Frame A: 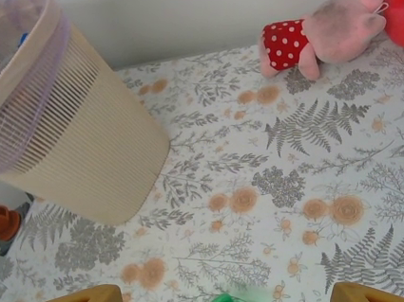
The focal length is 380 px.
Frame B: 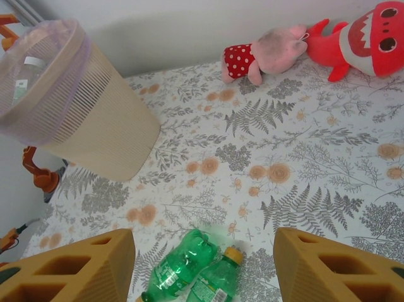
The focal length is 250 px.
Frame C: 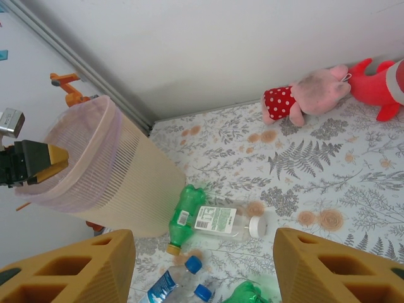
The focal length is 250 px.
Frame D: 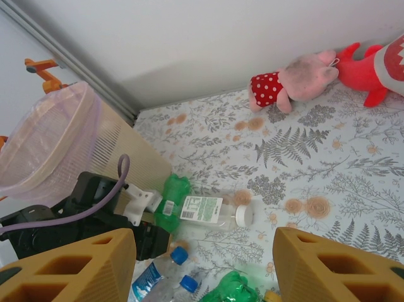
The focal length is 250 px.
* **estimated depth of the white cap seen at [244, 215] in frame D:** 45.3 centimetres
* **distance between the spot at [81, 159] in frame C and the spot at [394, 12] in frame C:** 63.7 centimetres
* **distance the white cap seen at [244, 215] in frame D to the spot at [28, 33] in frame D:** 77.5 centimetres
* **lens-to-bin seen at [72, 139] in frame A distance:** 50.1 centimetres
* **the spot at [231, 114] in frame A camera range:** 64.6 centimetres
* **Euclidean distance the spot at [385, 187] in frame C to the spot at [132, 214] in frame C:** 48.5 centimetres
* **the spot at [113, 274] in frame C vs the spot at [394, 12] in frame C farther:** the spot at [394, 12] in frame C
